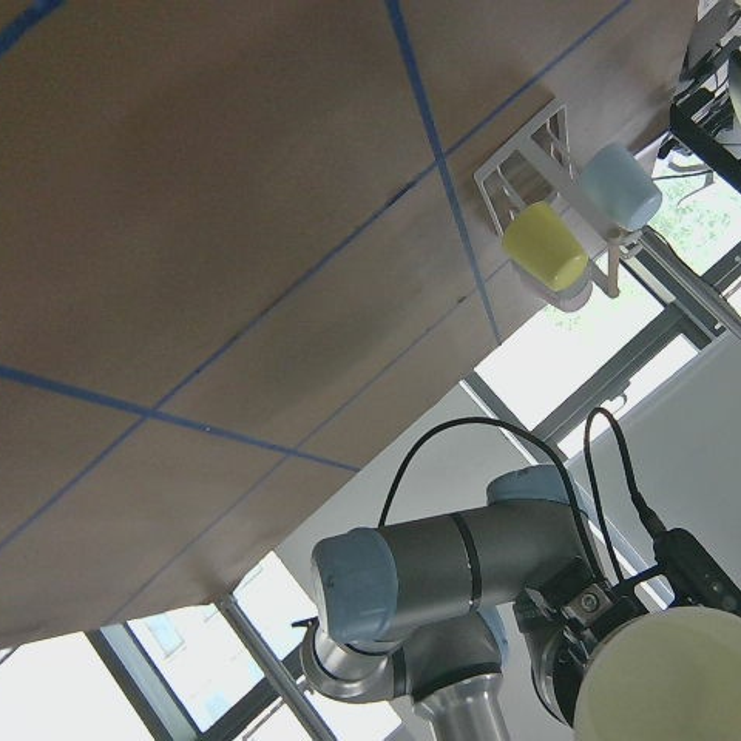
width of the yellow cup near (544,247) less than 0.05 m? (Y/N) N
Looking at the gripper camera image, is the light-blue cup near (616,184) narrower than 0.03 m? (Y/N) N
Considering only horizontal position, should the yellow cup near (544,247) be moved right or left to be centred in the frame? left
